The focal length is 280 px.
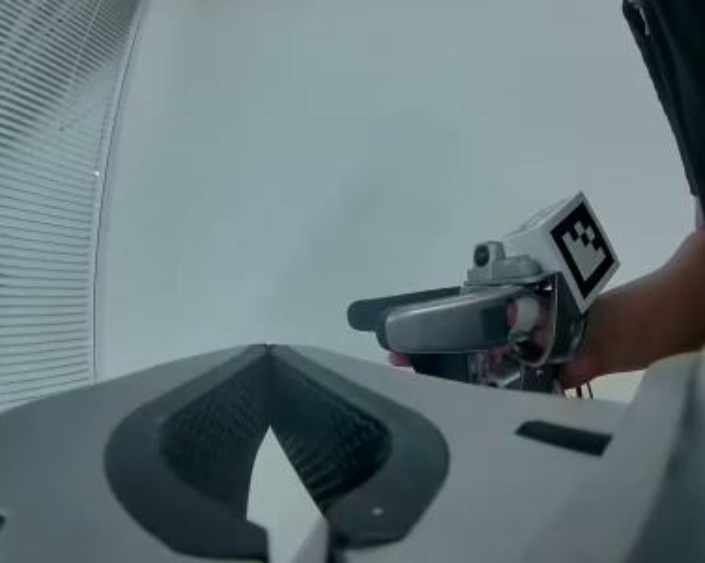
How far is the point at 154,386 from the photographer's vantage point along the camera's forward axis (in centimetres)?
6.8

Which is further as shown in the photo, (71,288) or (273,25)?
(273,25)

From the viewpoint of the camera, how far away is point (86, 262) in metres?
0.56

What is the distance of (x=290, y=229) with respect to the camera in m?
0.69

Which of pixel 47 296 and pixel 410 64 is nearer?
pixel 47 296

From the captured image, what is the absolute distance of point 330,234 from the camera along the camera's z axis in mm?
675

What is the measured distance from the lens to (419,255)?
0.65 m

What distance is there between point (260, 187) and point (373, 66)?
0.47 metres

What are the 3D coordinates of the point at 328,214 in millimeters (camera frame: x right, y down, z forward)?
(-56, -162, 674)

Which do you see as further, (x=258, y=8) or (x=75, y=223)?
(x=258, y=8)

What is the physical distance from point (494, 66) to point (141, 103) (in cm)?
110.4

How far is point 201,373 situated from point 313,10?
3.644ft

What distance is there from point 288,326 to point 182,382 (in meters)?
0.64

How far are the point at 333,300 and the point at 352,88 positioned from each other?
56.4 cm

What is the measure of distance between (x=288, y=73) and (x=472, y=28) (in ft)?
1.86

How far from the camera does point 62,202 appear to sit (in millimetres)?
465

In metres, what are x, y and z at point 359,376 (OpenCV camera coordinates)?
(0.003, 0.030, 0.092)

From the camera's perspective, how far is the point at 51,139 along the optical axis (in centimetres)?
39.2

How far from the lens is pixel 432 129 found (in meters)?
0.64

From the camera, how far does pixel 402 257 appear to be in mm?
657

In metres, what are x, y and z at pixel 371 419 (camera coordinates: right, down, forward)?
(0.006, 0.035, 0.072)
